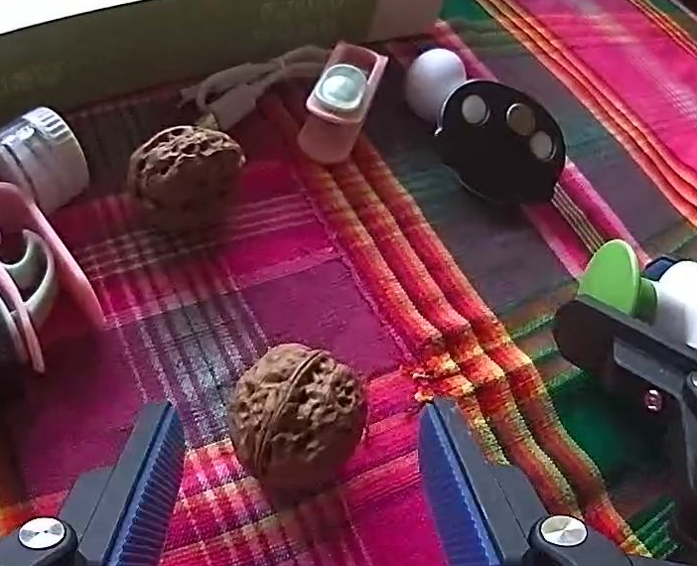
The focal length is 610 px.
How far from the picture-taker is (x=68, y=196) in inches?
5.84

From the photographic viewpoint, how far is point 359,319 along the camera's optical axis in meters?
0.16

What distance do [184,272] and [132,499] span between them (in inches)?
3.12

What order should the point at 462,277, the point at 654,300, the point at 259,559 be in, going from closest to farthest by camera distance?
the point at 259,559, the point at 654,300, the point at 462,277

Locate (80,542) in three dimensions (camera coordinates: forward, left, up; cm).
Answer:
(7.3, 3.6, -3.6)

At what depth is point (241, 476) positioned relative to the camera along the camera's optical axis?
12.8cm

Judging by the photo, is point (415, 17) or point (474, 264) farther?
point (415, 17)

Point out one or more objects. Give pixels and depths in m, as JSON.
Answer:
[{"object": "open green box", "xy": [62, 61], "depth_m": 0.162}, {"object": "spool", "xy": [647, 284], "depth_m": 0.152}]

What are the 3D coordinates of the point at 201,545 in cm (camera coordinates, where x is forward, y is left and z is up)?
(11.7, 3.0, -5.5)

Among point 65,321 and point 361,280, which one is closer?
point 65,321

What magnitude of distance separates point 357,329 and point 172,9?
0.11 metres

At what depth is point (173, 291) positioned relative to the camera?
0.15 m

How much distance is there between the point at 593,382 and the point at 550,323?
0.02 metres

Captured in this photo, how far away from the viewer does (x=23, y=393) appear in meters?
0.12

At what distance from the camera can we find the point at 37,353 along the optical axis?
12.1 cm

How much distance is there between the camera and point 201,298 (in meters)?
0.15

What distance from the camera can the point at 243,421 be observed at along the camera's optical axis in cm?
12.1

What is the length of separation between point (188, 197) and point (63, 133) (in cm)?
3.8
